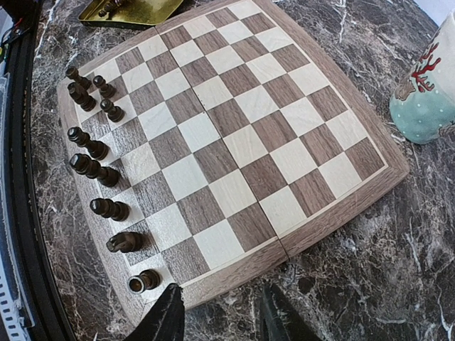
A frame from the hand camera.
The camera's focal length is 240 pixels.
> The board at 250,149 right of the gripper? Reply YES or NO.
YES
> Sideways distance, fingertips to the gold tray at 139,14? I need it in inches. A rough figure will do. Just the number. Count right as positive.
-5
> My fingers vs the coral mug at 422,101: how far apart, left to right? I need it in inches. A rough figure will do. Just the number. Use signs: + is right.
7
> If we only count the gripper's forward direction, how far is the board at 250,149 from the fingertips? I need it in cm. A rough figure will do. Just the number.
13
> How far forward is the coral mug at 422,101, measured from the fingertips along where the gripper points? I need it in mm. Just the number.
120
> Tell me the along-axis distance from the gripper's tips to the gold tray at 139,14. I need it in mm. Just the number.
303
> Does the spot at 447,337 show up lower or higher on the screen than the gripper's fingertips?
lower
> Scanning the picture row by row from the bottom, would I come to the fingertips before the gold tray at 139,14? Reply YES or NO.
YES
